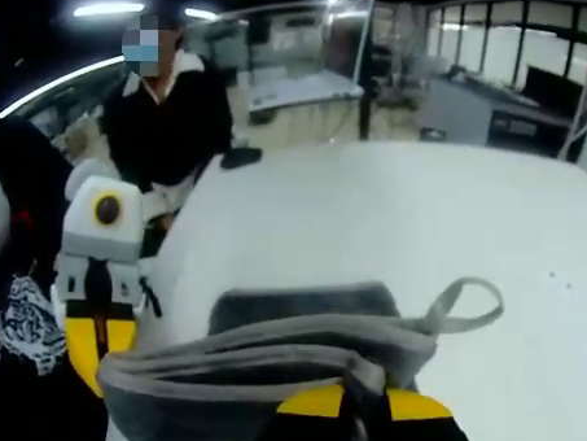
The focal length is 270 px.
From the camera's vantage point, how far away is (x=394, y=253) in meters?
0.343

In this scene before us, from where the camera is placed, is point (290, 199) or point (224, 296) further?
point (290, 199)

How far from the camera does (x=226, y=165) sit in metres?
0.619

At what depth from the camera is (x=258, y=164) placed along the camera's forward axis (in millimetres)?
614

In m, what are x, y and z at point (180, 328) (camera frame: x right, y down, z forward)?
(-0.141, 0.120, 0.292)

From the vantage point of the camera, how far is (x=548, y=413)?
0.129 meters

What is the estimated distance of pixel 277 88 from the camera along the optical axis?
28.22 inches

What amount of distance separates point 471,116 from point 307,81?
5.881ft

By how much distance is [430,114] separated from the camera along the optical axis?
97.12 inches

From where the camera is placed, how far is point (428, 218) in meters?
0.395

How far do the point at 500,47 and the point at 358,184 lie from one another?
4545 millimetres

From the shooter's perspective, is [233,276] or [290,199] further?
[290,199]

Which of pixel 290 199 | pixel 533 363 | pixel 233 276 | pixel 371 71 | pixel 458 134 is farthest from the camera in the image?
pixel 458 134

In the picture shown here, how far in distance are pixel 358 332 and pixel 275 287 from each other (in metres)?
0.217

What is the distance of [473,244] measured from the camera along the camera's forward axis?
33.7cm

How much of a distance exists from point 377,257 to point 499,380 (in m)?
0.215

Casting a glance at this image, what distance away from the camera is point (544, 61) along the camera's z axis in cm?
199.4

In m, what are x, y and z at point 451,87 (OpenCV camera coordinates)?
(1.321, -1.279, 1.989)

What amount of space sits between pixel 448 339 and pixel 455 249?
5.83 inches

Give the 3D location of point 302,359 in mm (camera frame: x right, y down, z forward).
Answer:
(2, 64, 116)

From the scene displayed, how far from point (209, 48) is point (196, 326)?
415.8cm

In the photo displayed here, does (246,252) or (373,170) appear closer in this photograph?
(246,252)

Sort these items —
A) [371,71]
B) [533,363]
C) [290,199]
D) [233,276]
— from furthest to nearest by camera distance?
1. [371,71]
2. [290,199]
3. [233,276]
4. [533,363]
